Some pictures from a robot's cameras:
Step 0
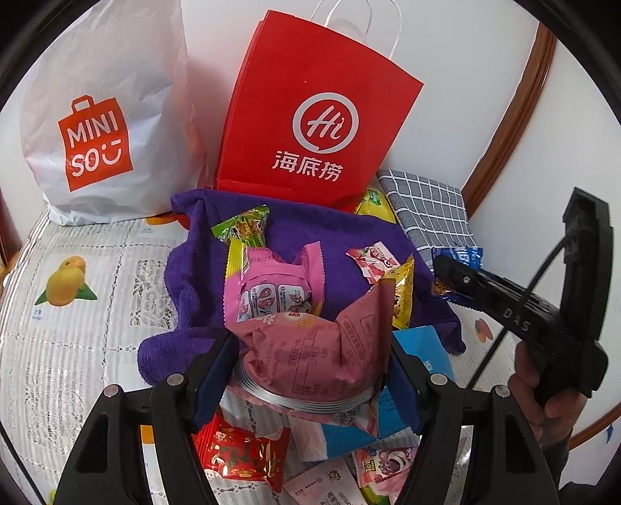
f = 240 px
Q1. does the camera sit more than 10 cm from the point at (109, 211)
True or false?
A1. True

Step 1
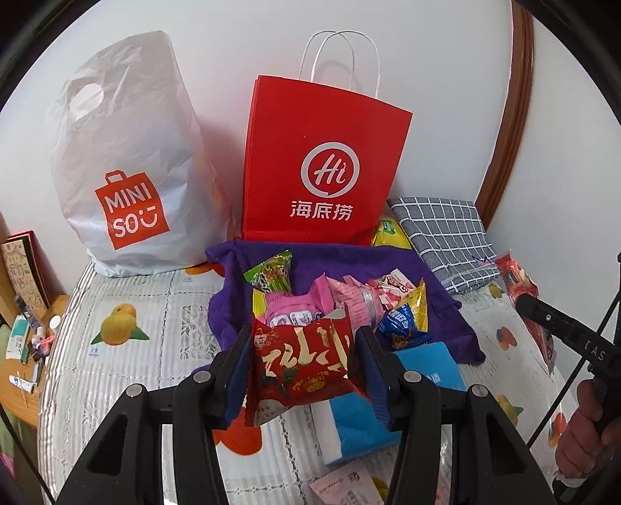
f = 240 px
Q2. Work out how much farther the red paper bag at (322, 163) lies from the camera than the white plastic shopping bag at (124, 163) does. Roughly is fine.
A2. Just about 11 cm.

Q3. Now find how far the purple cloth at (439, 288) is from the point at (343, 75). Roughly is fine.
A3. 41 cm or so.

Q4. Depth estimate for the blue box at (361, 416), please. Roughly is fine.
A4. Roughly 16 cm from the viewpoint.

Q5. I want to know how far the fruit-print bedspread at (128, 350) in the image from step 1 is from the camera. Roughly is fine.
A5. Depth: 21 cm.

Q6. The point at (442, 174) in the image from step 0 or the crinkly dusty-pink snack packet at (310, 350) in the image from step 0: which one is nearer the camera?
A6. The closer one is the crinkly dusty-pink snack packet at (310, 350) in the image from step 0.

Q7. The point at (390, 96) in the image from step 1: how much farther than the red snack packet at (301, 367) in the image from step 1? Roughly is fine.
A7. by 27 cm

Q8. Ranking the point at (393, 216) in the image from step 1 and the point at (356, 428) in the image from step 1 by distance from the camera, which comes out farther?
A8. The more distant is the point at (393, 216) in the image from step 1.

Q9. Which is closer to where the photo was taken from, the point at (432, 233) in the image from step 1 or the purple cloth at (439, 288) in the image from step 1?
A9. The nearer one is the purple cloth at (439, 288) in the image from step 1.

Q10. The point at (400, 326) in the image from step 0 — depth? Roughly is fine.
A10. I'd estimate 27 cm.

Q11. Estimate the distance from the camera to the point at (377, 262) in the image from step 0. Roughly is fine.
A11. Its depth is about 32 cm.

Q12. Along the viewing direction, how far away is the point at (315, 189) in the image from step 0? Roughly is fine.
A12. The depth is 33 cm.

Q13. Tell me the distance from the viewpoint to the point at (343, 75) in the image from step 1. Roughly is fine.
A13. Maybe 32 cm.

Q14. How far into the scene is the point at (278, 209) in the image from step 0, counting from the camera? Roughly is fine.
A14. Approximately 32 cm.

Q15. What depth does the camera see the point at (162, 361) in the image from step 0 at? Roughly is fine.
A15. That's 14 cm.

